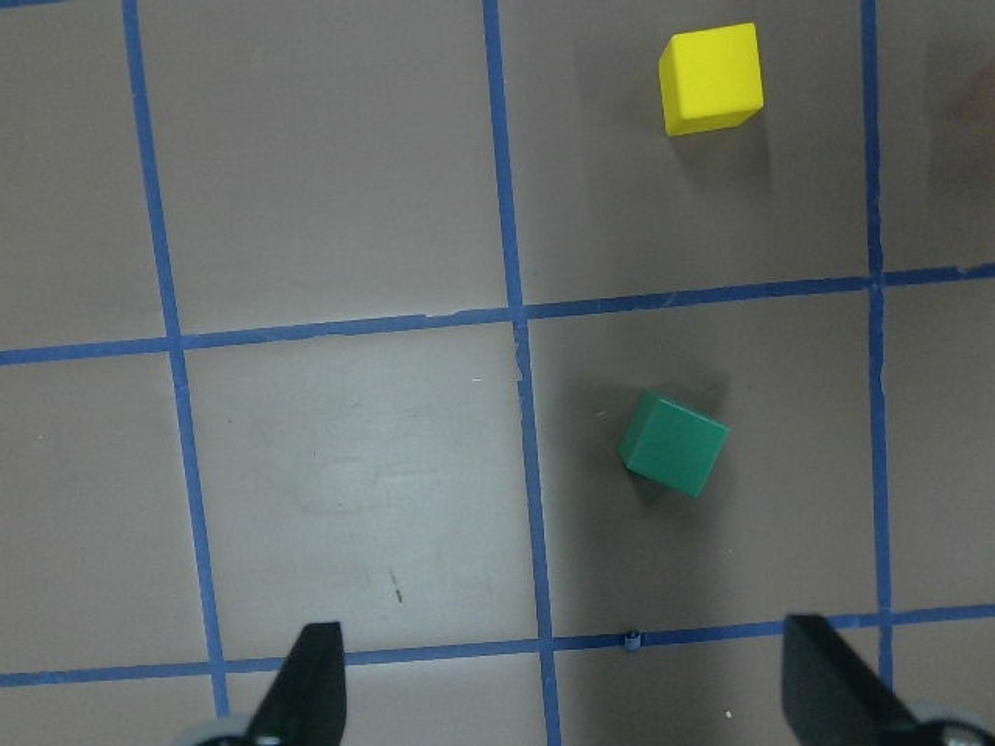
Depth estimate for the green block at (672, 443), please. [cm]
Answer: 44.8 cm
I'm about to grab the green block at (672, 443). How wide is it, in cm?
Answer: 5.6 cm
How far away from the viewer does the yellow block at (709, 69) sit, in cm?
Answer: 42.5 cm
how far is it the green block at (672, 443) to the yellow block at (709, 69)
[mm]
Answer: 225 mm
